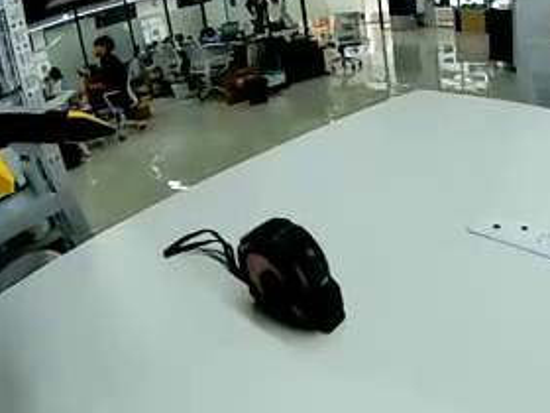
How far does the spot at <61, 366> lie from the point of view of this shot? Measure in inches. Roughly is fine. roughly 14 in
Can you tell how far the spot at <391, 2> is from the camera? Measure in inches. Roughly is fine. roughly 209 in
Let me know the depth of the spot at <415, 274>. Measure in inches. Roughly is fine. roughly 15 in
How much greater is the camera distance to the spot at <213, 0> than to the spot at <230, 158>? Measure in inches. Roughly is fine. roughly 110 in
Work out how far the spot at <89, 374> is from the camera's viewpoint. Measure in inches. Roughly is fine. roughly 14 in
